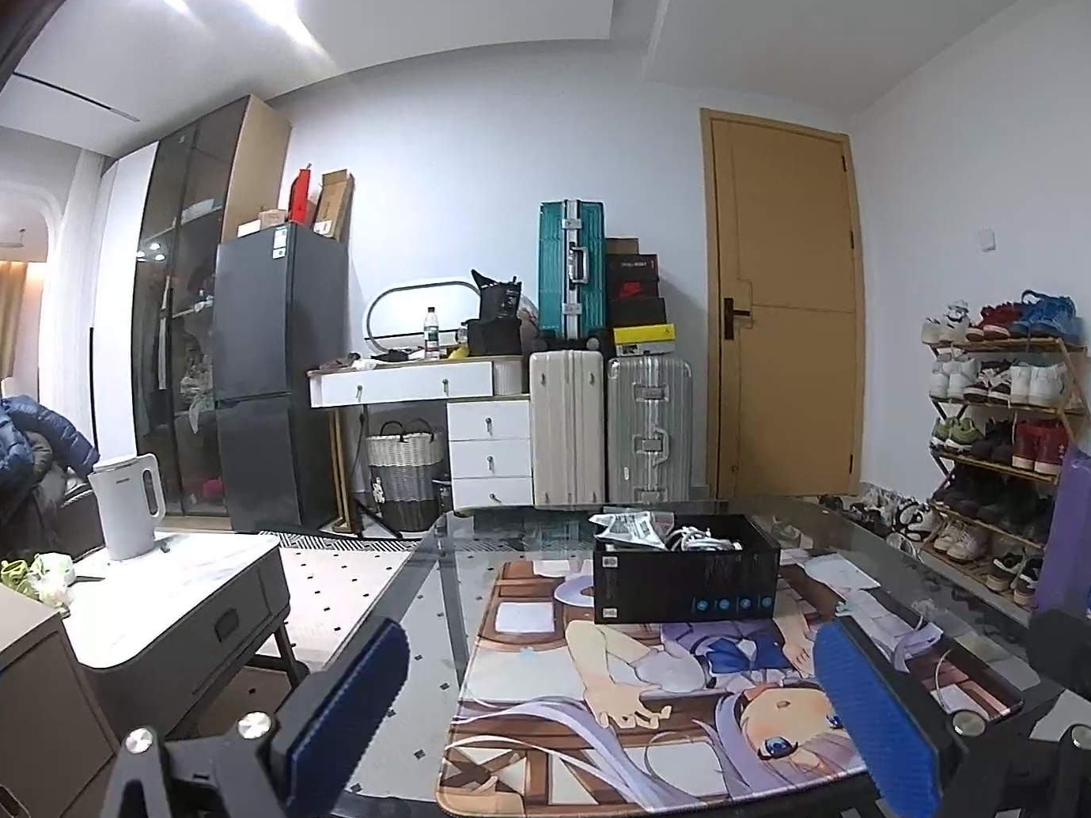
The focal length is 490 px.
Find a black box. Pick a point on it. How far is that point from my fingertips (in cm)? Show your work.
Where the fingertips would meet: pixel (610, 604), depth ≈ 13.1 cm
Black box: pixel (638, 586), depth ≈ 43.8 cm
Ahead = object depth − fingertip depth = 43.8 − 13.1 = 30.7 cm
Right of the fingertips ≈ 2.5 cm
Down from the fingertips ≈ 6.5 cm
Straight-line distance = √(ahead² + right² + down²) = √(30.7² + 2.5² + 6.5²) = 31.5 cm
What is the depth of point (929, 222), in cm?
172.1
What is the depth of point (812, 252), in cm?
230.8
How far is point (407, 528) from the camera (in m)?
2.062
